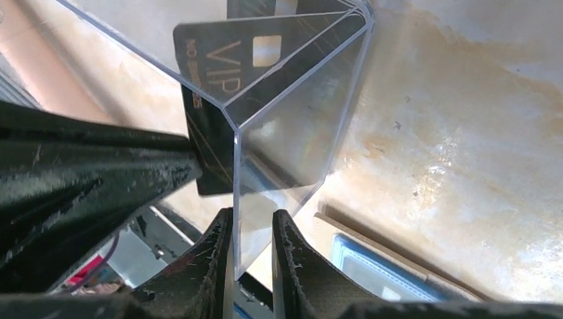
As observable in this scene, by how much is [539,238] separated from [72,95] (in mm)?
303

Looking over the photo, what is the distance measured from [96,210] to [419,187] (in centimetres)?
11.7

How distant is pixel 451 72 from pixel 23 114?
0.424ft

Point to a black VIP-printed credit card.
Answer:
(244, 56)

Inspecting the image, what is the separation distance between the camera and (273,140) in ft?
0.425

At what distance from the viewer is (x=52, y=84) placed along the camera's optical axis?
29.3 centimetres

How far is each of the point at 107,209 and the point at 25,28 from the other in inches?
9.31

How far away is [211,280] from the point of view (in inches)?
3.22

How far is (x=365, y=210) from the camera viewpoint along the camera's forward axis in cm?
18.0

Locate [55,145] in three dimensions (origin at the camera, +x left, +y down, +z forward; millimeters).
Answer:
(69, -4, 120)

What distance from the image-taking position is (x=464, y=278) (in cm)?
16.4

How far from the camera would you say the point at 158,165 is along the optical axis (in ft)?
0.452

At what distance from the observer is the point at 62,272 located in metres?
0.139

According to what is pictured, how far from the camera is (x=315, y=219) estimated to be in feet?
0.658

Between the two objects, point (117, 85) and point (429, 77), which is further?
point (117, 85)

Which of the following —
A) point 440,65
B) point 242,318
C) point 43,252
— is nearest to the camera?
point 440,65

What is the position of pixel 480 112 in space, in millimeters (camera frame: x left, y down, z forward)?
(-57, -14, 117)

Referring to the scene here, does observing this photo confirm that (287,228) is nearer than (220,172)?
Yes
